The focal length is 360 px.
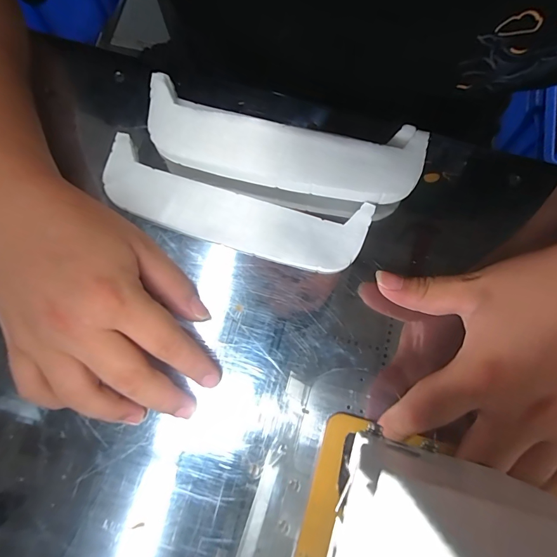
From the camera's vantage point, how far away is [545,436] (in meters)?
0.178

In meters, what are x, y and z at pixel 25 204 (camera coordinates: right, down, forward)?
(-0.141, -0.041, 0.199)

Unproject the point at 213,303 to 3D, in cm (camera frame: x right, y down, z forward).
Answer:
(-4.6, 1.8, 25.2)

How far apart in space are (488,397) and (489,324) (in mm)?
37

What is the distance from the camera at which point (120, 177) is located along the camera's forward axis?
0.265 m

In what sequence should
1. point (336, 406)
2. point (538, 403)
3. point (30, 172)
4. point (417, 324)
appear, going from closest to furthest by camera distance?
point (538, 403) < point (30, 172) < point (336, 406) < point (417, 324)

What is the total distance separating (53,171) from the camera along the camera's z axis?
0.752 feet

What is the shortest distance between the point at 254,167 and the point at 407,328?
180 mm

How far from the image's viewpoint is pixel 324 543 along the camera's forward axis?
21.8 centimetres

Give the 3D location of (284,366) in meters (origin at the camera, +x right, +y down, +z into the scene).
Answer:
(0.004, 0.061, 0.247)

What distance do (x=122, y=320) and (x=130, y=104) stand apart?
0.618ft

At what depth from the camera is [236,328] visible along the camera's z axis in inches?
9.87

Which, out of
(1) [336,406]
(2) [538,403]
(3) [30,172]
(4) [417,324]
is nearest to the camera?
(2) [538,403]

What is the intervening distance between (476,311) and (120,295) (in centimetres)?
19.8

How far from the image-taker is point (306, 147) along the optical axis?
0.811 feet

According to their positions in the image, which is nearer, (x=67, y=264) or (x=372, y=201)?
(x=67, y=264)

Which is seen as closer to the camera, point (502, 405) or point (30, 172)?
point (502, 405)

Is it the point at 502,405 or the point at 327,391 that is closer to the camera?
the point at 502,405

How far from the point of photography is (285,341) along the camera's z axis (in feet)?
0.822

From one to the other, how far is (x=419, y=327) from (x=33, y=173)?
0.937 ft

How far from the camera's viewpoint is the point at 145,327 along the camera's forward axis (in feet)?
0.667

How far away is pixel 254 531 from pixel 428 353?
0.577ft

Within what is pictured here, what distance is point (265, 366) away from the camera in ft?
0.813
